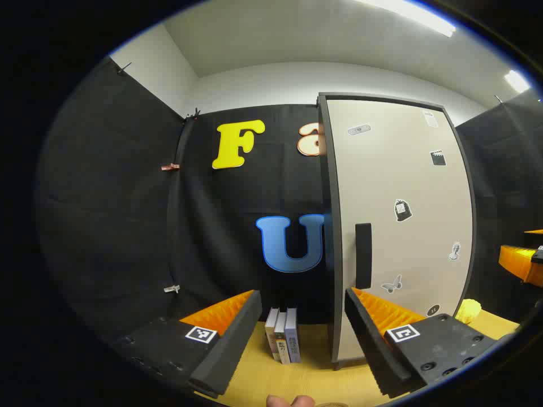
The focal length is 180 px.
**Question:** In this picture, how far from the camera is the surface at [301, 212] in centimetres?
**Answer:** The distance from the camera to the surface at [301, 212] is 82.0cm.

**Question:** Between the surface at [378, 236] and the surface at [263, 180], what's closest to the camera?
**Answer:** Between the surface at [378, 236] and the surface at [263, 180], the one that comes first in depth is the surface at [378, 236].

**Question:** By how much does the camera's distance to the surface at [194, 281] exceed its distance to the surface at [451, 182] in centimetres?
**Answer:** With the surface at [451, 182] set to zero depth, the surface at [194, 281] sits at 57.7cm.

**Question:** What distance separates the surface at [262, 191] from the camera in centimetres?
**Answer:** Relative to the camera, the surface at [262, 191] sits at a depth of 86.6cm.

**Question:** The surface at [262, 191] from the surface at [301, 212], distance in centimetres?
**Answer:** distance from the surface at [262, 191] to the surface at [301, 212] is roughly 21.6cm

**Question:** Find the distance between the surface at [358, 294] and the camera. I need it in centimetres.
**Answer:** The distance from the camera to the surface at [358, 294] is 11.9cm.

